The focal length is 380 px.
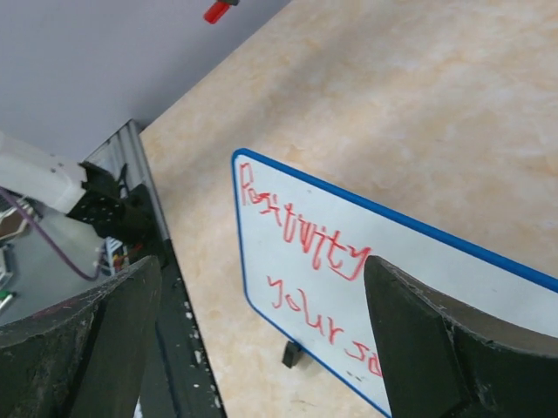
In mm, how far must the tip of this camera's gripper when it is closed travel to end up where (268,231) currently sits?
219

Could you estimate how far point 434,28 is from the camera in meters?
0.54

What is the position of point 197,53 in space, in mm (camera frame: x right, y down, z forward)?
(-172, -328, 791)

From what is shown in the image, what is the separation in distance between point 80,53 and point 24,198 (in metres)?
0.41

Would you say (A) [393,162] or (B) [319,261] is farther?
(A) [393,162]

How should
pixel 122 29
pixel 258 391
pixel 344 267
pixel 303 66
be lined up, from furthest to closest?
pixel 122 29 → pixel 303 66 → pixel 258 391 → pixel 344 267

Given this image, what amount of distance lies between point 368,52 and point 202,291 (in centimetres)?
43.8

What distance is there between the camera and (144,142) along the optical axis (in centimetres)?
78.2

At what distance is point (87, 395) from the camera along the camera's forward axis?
83mm

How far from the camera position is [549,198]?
37.9cm

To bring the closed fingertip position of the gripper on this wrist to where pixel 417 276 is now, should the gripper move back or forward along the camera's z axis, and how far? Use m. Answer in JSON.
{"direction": "forward", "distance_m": 0.107}

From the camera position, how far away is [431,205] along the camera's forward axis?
0.43 meters

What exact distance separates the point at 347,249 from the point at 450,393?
0.22 metres

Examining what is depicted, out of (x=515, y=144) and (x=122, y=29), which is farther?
(x=122, y=29)

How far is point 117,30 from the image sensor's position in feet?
2.29

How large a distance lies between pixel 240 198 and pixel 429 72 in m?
0.33

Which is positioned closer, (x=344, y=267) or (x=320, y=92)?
(x=344, y=267)

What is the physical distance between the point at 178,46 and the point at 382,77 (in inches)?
17.36

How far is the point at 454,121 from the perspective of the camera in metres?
0.46

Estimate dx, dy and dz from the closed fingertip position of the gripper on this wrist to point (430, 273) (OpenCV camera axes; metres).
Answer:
(0.105, 0.020, 0.098)

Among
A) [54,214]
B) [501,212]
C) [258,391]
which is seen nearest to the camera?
[501,212]

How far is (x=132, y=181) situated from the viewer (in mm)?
734

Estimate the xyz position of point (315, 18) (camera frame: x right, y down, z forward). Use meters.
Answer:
(0.065, -0.342, 0.677)

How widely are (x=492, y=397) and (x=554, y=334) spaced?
0.598ft

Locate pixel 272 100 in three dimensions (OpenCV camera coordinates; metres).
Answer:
(-0.011, -0.184, 0.641)

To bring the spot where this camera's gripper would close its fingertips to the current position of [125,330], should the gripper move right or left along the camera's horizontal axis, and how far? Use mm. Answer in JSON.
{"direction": "left", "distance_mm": 37}

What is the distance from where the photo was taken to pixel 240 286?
1.686 feet
